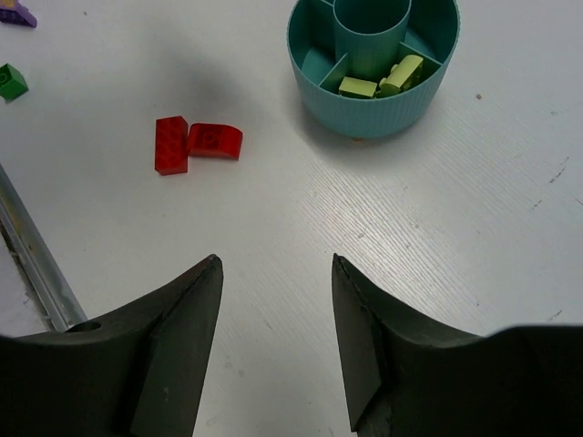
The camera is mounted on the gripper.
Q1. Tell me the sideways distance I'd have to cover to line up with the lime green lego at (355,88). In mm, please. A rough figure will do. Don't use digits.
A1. Right: sixty-three millimetres.

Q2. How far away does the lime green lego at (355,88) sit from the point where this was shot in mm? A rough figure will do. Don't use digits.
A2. Three hundred twenty-three millimetres.

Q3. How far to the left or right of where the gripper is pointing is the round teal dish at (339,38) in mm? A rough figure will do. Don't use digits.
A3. Right: forty-five millimetres.

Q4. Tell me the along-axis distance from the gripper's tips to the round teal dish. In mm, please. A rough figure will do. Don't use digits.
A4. Two hundred thirty-two millimetres.

